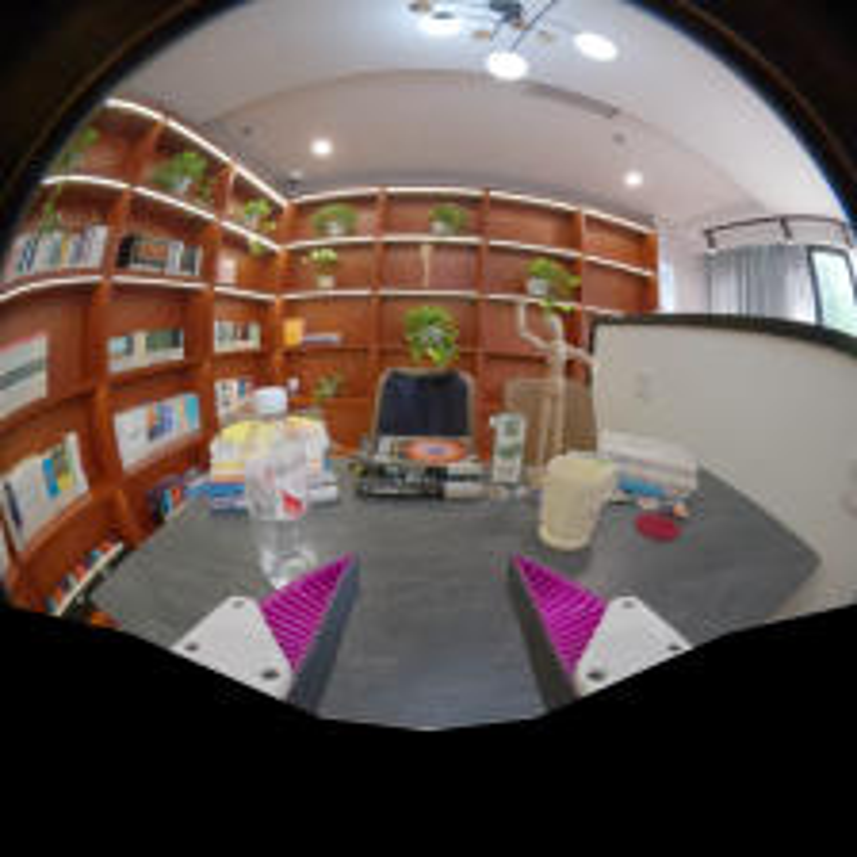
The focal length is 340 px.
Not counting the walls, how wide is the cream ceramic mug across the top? 83mm
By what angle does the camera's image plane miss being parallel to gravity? 15°
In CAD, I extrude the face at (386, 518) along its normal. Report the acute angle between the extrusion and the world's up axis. 0°
